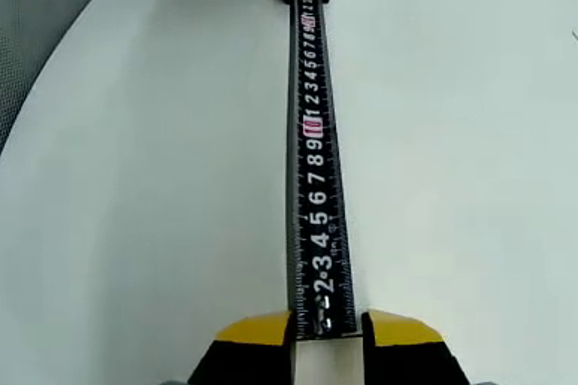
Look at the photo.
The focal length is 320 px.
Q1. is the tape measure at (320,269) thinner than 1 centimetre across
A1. no

